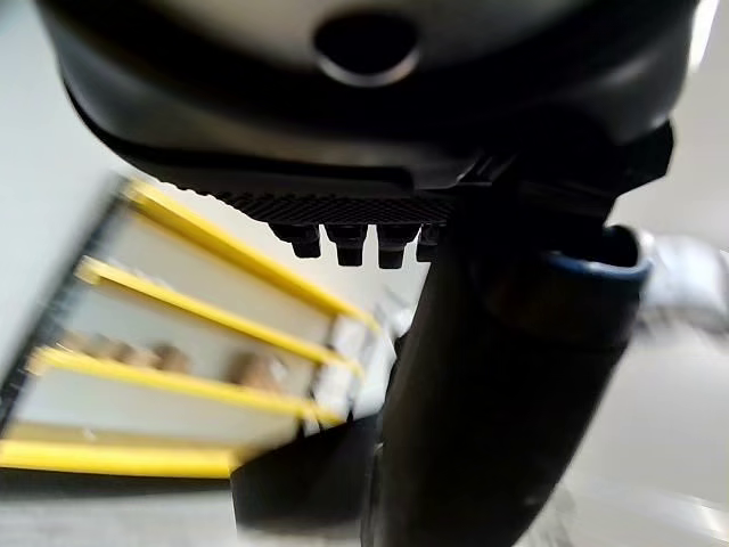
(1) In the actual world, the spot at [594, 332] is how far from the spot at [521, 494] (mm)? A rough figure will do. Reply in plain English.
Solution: Approximately 45 mm.
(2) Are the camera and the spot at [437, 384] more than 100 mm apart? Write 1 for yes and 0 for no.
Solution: 0
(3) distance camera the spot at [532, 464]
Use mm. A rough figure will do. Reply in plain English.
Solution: Its depth is about 79 mm.
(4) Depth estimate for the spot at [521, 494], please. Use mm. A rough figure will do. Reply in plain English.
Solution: Maybe 83 mm.
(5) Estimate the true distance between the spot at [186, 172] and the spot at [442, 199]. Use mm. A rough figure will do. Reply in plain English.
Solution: About 50 mm, straight-line.
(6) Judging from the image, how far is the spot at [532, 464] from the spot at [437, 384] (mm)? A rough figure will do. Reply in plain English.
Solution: roughly 31 mm
